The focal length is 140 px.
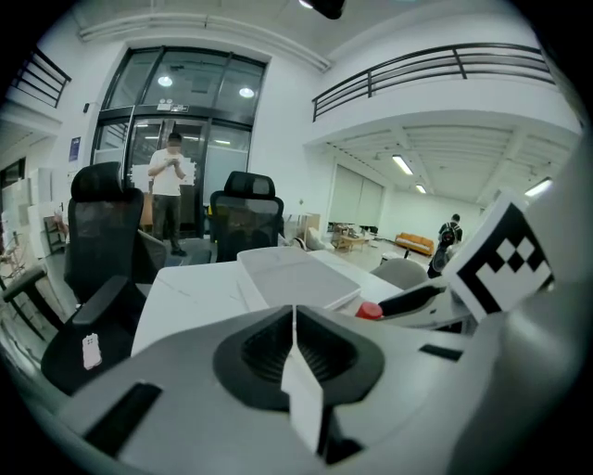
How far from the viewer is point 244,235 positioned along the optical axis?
0.91m

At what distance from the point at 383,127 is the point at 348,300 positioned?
2.55 meters

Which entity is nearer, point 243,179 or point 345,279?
point 345,279

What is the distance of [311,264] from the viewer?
0.34 m

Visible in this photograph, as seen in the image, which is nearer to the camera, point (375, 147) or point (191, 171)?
point (191, 171)

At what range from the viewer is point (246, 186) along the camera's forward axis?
34.58 inches

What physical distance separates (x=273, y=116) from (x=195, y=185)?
2113 mm

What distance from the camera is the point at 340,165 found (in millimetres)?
3770

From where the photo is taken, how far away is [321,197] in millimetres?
3594

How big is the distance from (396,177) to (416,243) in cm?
274.0

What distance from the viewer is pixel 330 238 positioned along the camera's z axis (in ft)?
14.06

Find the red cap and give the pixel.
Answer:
(368, 311)

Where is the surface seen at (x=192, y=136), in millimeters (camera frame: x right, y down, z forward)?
(-1926, -1900, 1930)

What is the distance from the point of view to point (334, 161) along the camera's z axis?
3482mm

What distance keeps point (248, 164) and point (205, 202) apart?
1.16 metres

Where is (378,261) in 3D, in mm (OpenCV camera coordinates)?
(2230, 621, 3386)

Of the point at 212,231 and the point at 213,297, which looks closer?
the point at 213,297

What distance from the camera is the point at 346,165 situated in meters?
3.77
